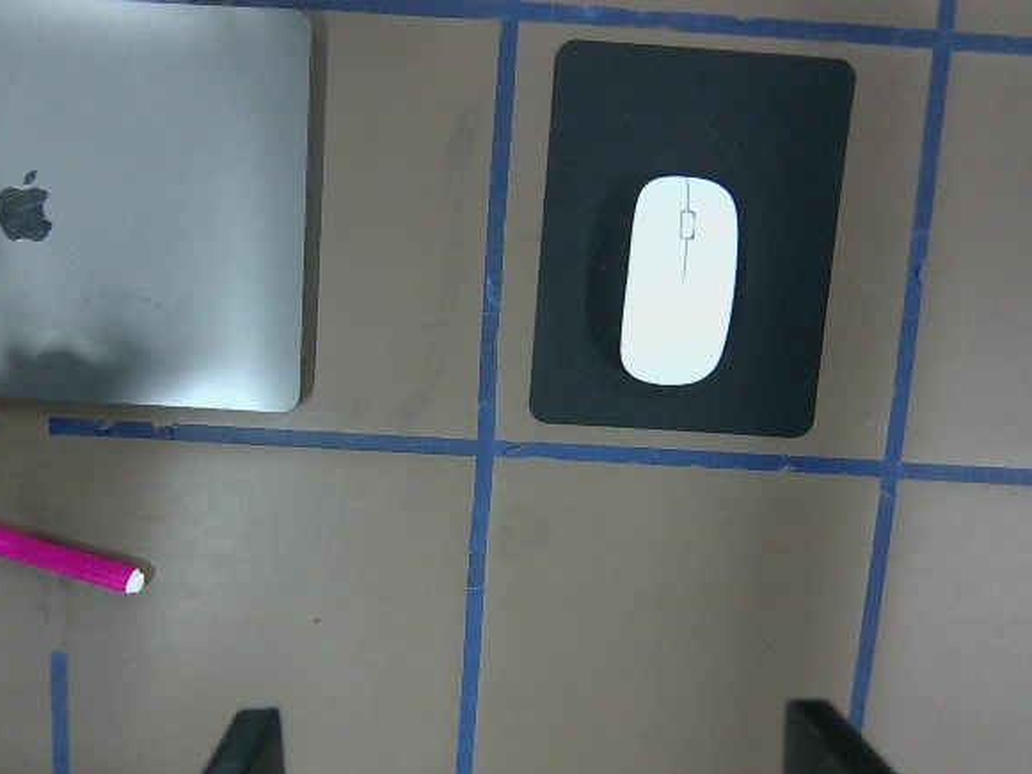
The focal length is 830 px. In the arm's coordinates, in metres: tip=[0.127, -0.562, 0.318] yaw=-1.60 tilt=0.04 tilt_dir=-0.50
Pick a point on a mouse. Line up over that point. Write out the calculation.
Mouse: at (686, 221)
Spot straight below the gripper: (480, 483)
Gap right in the image ≈ 0.112 m
Gap up in the image ≈ 0.143 m
Image right, in the arm's axes = (cos(yaw), sin(yaw)) = (cos(-1.60), sin(-1.60)) = (-0.029, -1.000)
Image up, in the arm's axes = (-sin(yaw), cos(yaw)) = (1.000, -0.029)
Move = gap right × image right + gap up × image up = 0.112 × (-0.029, -1.000) + 0.143 × (1.000, -0.029) = (0.140, -0.116) m
Target = tip + move = (0.127, -0.562) + (0.140, -0.116) = (0.267, -0.678) m
Length of the move = √(0.140² + (-0.116)²) = 0.182 m
Lined up before moving (within 0.02 m)? 0.182 ≥ 0.02, so no
